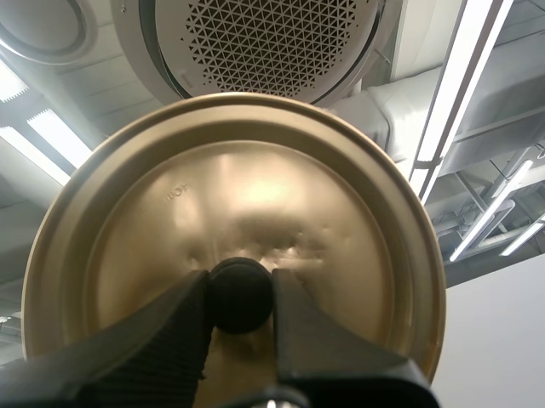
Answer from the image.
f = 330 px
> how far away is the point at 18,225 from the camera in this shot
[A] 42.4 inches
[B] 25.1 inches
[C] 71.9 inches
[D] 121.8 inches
C
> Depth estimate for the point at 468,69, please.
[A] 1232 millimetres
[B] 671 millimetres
A
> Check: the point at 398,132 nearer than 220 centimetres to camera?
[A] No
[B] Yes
B
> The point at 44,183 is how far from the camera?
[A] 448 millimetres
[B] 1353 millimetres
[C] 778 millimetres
B
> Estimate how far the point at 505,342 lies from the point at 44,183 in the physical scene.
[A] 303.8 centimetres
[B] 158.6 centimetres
B
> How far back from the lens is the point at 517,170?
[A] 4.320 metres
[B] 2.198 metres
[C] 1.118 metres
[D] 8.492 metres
B
